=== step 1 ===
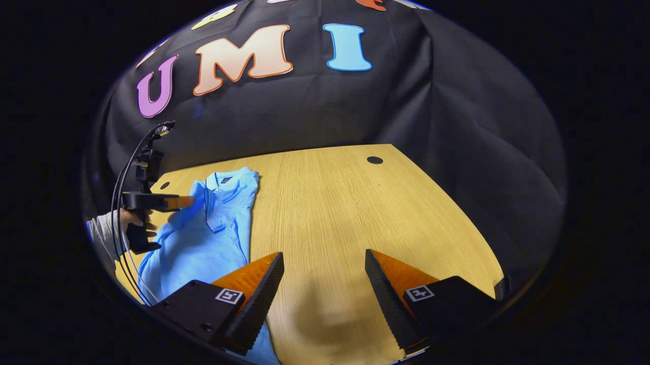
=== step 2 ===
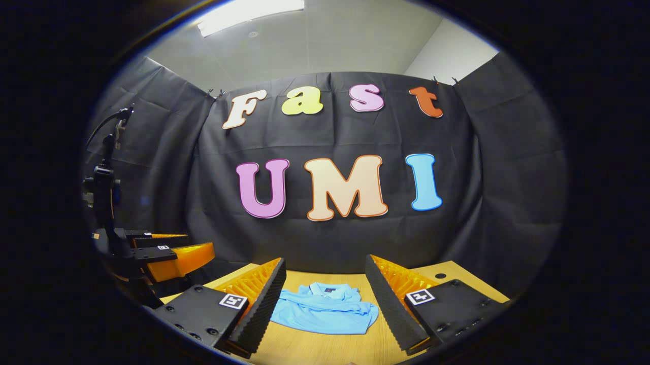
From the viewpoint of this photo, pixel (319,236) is 702 mm away.
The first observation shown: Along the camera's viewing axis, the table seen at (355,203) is 343 mm out.
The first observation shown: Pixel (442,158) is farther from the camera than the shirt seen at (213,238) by 329 mm.
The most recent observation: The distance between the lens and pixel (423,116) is 727 mm.
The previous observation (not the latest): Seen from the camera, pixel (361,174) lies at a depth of 435 mm.
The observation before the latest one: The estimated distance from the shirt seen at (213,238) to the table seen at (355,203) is 319 mm.
